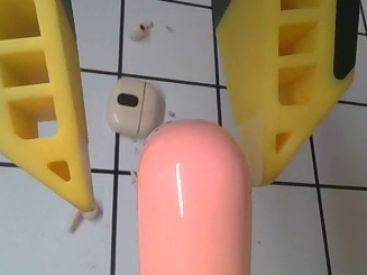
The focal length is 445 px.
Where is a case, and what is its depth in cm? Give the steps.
Location: (194, 247)
Endpoints: (139, 267), (249, 267)
Span in the image = 249 - 139 = 110 px
Physical span ≈ 2.0 cm
Depth = focal length * physical span / span in the image = 445 * 2.0 / 110 = 8.1 cm
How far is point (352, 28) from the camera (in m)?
0.112
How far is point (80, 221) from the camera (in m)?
0.366
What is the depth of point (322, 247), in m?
0.418
